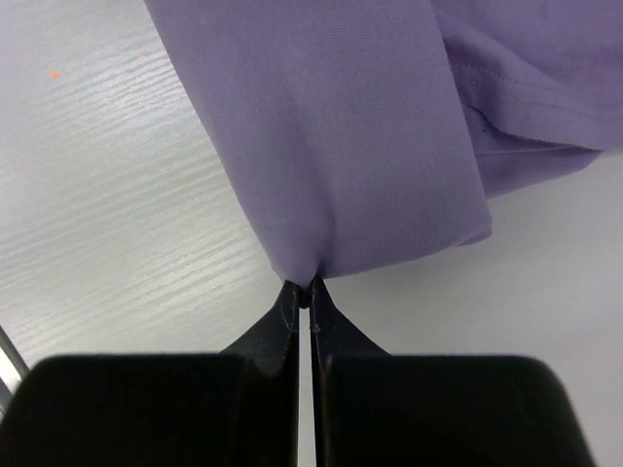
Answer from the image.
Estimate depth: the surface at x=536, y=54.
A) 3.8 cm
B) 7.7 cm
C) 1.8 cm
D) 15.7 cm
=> D)
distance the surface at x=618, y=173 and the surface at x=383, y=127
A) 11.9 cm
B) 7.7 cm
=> A)
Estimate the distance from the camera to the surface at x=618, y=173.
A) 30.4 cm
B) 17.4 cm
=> B)
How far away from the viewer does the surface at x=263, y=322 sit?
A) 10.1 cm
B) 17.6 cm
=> A)
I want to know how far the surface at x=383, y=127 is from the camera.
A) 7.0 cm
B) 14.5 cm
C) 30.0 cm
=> B)
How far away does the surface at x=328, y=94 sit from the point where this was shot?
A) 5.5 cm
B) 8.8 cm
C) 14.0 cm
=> C)
